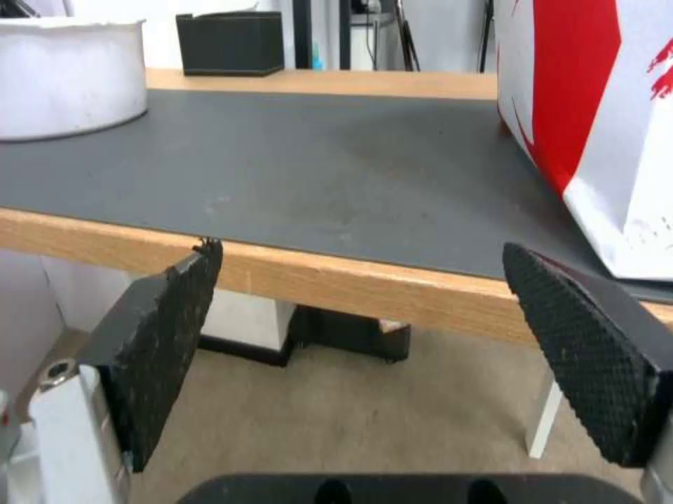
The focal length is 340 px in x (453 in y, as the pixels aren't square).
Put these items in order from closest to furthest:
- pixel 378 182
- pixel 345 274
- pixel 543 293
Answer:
1. pixel 543 293
2. pixel 345 274
3. pixel 378 182

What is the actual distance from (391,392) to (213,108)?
0.874 metres

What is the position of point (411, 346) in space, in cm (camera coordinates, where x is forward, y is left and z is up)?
(126.8, -26.9, -25.8)

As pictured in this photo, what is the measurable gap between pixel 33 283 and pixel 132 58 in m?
1.235

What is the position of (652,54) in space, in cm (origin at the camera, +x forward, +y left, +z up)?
(16.5, -15.2, 7.3)

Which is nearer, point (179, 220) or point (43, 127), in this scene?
point (179, 220)

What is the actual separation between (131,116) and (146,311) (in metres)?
0.450

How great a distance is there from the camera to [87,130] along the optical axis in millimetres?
411

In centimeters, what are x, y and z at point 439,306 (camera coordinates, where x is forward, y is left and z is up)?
(23.3, -6.9, -2.7)

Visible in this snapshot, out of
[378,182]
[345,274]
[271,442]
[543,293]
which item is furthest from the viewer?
[271,442]

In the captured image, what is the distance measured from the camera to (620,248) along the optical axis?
20.1cm

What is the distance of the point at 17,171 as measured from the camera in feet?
1.162

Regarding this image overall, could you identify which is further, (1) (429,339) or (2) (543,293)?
(1) (429,339)

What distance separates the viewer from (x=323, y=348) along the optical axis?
1.277 metres

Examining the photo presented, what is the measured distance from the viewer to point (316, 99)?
0.555m

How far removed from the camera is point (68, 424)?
6.3 cm

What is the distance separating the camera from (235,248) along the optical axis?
0.257 meters

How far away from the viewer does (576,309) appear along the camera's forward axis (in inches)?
3.49

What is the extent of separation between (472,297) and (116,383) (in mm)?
203

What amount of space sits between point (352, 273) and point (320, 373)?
1.010 m

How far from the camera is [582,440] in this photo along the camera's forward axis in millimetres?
976

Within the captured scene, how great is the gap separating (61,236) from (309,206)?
220 mm

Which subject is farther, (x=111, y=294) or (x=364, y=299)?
(x=111, y=294)
